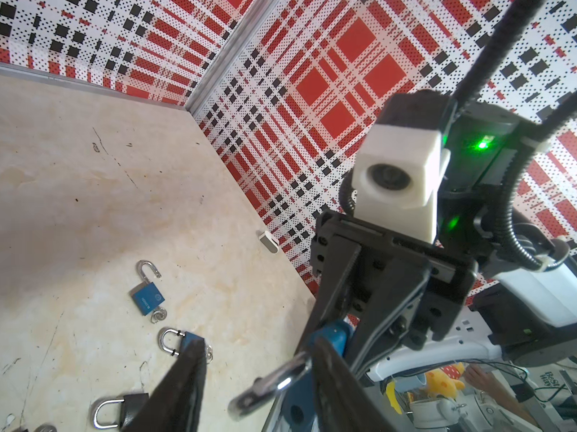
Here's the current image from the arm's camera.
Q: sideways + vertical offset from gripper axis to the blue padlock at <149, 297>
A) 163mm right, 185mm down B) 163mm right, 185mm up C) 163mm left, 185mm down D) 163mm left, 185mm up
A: C
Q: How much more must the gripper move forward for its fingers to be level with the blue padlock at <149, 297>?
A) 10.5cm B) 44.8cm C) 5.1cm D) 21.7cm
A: D
